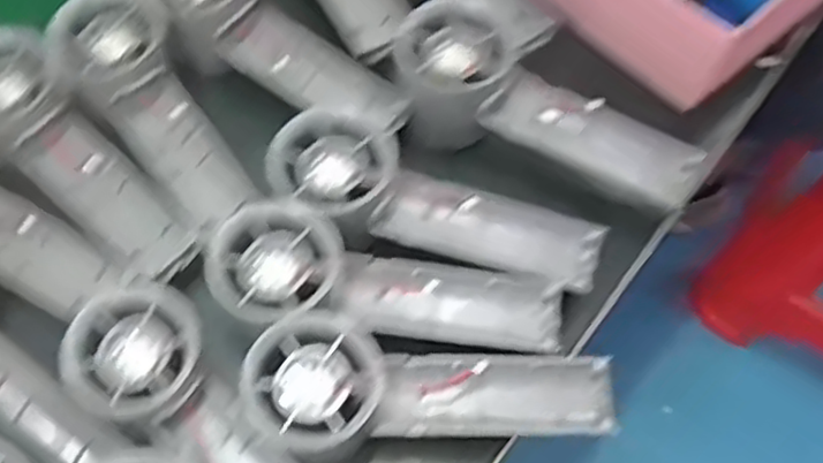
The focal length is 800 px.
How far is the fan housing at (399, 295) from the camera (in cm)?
36.4
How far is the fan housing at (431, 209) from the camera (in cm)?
37.9
